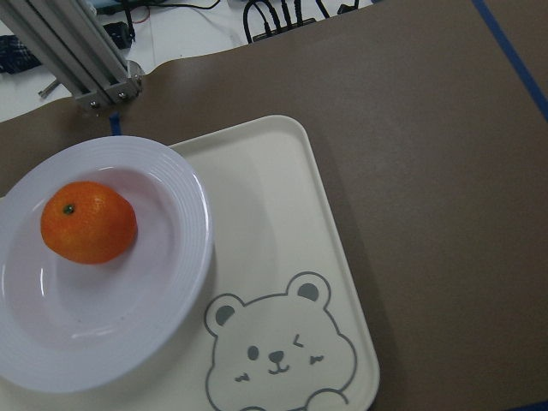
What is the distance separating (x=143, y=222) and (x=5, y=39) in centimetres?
48.6

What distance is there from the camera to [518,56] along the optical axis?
1.206 ft

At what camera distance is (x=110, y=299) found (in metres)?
0.347

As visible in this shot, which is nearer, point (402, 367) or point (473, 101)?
point (402, 367)

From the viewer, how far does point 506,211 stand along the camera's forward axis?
1.031 ft

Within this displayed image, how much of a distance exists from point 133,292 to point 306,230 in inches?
6.29

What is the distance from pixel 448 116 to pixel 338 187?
4.67 inches

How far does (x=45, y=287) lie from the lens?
1.195 ft

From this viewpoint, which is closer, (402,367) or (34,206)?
(402,367)

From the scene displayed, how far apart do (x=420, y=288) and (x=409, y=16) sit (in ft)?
0.929

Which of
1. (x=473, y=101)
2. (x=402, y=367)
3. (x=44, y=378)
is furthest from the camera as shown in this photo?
(x=473, y=101)

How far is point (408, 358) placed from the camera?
11.26 inches

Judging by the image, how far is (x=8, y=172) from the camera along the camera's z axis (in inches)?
16.98

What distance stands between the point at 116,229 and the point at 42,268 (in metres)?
0.101

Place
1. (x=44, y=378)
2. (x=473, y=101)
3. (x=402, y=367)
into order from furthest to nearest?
(x=473, y=101)
(x=44, y=378)
(x=402, y=367)

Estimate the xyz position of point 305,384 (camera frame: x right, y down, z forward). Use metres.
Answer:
(0.022, 0.132, 0.289)

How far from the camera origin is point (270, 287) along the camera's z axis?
324mm

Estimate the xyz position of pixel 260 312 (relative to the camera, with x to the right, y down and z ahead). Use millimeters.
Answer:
(-11, 86, 317)

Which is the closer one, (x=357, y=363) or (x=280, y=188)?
(x=357, y=363)

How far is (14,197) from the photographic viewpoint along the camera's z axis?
38.3 centimetres

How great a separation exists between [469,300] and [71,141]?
41.4 centimetres

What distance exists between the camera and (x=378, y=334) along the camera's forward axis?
0.296 m

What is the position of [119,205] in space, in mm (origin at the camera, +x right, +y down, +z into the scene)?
(-134, 1, 341)
